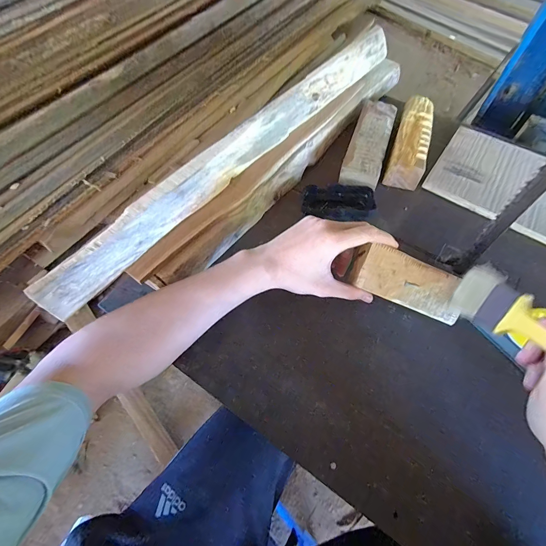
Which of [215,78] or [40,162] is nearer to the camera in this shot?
[40,162]

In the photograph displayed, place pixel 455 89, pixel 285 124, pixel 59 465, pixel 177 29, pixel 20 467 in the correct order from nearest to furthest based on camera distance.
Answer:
1. pixel 20 467
2. pixel 59 465
3. pixel 285 124
4. pixel 177 29
5. pixel 455 89

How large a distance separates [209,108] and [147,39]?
31.3cm

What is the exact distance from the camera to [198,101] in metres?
1.294

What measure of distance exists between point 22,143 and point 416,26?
2.500 meters

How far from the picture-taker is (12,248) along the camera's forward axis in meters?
0.969

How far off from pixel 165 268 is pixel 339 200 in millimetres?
279

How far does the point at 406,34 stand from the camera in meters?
2.043

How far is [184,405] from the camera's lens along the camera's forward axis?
3.329ft

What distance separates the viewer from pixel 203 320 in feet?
1.139

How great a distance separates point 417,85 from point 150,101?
1510mm

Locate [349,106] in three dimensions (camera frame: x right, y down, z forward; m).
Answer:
(0.137, -0.296, 0.538)

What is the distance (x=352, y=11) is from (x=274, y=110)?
1792 mm

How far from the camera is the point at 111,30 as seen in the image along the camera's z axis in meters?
1.042

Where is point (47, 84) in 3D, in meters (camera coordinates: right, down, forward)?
(-0.748, -0.625, 1.006)

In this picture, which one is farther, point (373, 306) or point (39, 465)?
point (373, 306)

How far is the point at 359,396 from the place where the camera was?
1.146ft

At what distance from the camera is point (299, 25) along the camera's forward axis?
5.040 ft

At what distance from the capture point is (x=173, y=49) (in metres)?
1.207

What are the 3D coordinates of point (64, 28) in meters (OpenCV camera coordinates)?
(-0.663, -0.776, 0.963)

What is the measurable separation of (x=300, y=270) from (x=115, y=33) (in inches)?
48.98

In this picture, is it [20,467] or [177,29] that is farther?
[177,29]

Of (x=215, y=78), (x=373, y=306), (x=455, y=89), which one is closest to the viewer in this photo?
(x=373, y=306)
